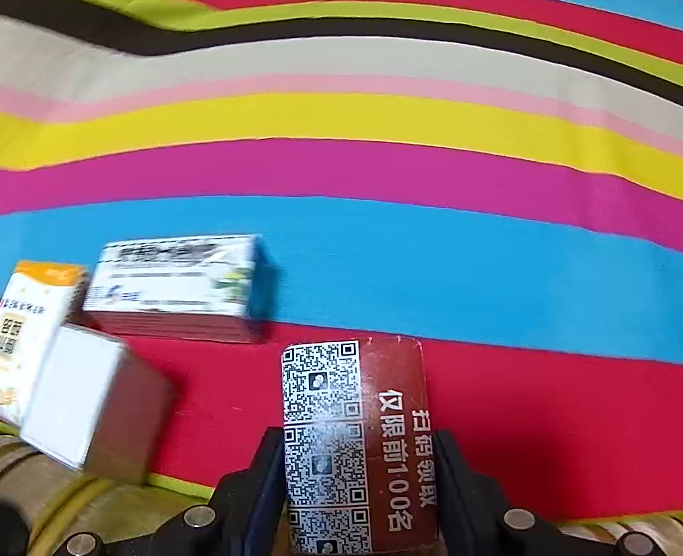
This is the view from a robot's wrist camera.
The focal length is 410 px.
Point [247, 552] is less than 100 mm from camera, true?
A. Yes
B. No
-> A
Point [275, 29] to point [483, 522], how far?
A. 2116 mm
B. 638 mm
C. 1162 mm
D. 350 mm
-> D
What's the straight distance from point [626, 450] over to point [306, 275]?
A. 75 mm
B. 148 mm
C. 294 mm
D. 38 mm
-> B
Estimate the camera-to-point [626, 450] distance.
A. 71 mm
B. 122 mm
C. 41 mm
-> B
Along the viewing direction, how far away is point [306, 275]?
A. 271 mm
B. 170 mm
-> B
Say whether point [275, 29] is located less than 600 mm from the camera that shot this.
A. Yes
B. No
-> A
